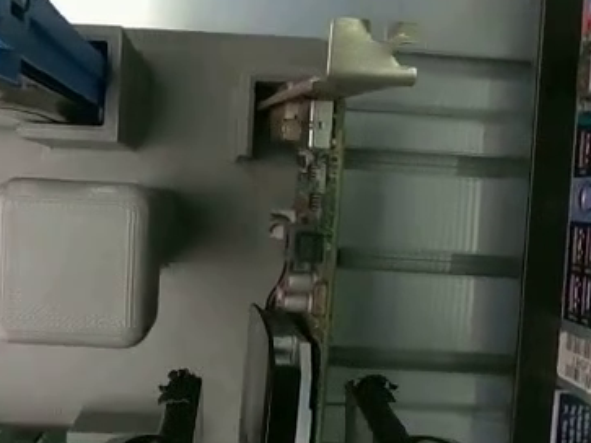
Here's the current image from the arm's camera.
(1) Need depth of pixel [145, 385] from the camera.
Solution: Maybe 25.4 centimeters.
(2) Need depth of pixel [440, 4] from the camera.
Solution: Maybe 26.0 centimeters.
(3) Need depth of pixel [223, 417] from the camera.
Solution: Maybe 25.8 centimeters.
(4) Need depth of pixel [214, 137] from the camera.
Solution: Maybe 25.1 centimeters.
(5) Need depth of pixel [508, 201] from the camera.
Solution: Maybe 26.6 centimeters.
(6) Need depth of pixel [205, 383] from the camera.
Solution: Maybe 25.6 centimeters.
